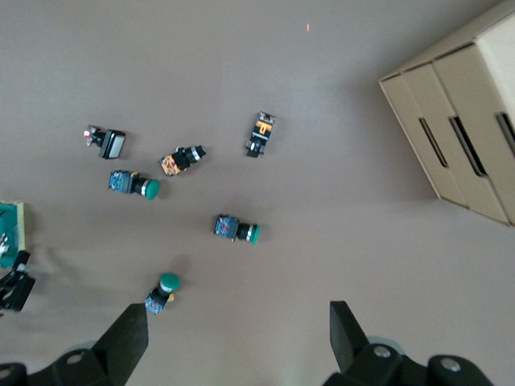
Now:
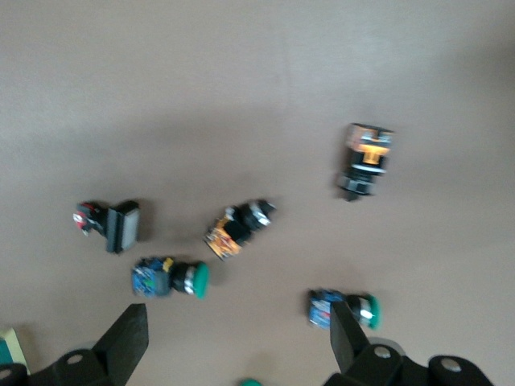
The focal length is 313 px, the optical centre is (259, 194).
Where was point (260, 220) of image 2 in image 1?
[195, 157]
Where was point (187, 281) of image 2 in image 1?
[143, 187]
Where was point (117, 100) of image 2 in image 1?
[128, 70]
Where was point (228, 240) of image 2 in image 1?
[173, 164]
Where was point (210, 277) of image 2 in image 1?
[159, 191]
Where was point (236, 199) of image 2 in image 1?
[185, 144]
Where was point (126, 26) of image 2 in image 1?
[142, 30]
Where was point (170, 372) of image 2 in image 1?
[118, 257]
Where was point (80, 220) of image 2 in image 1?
[87, 135]
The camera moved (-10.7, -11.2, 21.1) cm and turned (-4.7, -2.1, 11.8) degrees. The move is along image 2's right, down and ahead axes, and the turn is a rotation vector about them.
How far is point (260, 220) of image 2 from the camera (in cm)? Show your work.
Match in image 1: (195, 157)
Lens distortion: small
Without the rotation = (195, 157) rotated by (4.7, 2.1, -11.8) degrees = (197, 144)
Disparity in y = 144 - 220 = -76 px
Pixels from centre = 144 - 194 = -50 px
Depth = (focal length * move down - pixels from centre * move ahead) / disparity = (313 * (-11.2) - (-50) * 21.1) / (-76) = (-3505.6 - (-1055)) / (-76) = -2450.6 / (-76) = 32.2 cm
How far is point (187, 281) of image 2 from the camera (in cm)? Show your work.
Match in image 1: (143, 187)
Lens distortion: small
Without the rotation = (143, 187) rotated by (4.7, 2.1, -11.8) degrees = (154, 184)
Disparity in y = 184 - 281 = -97 px
Pixels from centre = 184 - 194 = -10 px
Depth = (focal length * move down - pixels from centre * move ahead) / disparity = (313 * (-11.2) - (-10) * 21.1) / (-97) = (-3505.6 - (-211)) / (-97) = -3294.6 / (-97) = 34.0 cm
